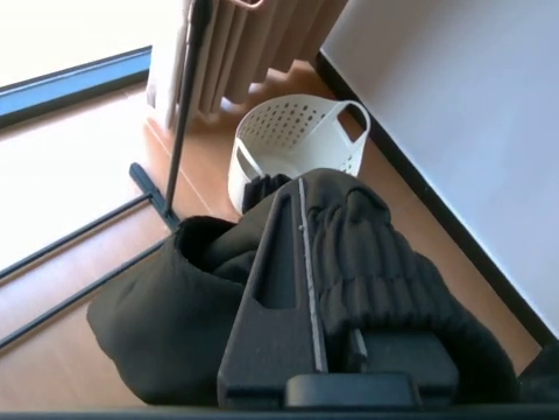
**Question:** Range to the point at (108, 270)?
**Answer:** 115.6 cm

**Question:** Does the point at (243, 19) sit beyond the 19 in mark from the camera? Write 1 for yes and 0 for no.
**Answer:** 1

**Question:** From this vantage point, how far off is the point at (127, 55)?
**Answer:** 137.2 cm

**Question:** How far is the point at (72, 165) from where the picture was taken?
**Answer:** 122.9 cm

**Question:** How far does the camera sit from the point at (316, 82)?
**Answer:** 180.8 cm

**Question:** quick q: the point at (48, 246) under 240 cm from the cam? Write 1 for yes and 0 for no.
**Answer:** 1

